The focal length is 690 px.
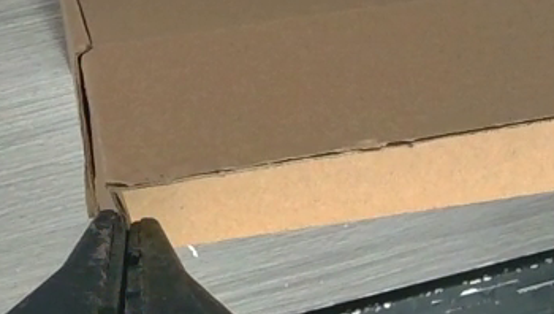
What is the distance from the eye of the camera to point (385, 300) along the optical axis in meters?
0.477

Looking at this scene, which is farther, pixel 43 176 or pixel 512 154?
pixel 43 176

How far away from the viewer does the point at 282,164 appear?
0.510ft

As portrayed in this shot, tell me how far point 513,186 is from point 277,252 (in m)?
0.264

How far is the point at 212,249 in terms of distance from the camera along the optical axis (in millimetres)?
419

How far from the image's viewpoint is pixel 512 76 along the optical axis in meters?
0.185

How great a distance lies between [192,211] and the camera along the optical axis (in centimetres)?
15.3

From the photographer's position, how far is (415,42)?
0.641 ft

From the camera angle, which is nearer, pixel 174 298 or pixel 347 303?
pixel 174 298

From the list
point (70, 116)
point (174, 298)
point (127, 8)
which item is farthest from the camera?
point (70, 116)

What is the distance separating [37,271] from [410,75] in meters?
0.283

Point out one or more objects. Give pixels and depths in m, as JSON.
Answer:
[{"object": "paper box", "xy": [413, 73], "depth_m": 0.184}]

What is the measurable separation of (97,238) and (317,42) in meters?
0.098

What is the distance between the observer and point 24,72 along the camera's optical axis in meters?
0.339

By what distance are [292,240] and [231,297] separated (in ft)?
0.174

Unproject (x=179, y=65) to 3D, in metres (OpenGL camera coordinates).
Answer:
(-0.026, 0.024, -0.180)

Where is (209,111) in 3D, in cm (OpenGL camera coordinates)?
(-1.7, 1.1, -16.7)

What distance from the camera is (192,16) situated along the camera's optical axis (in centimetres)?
21.1
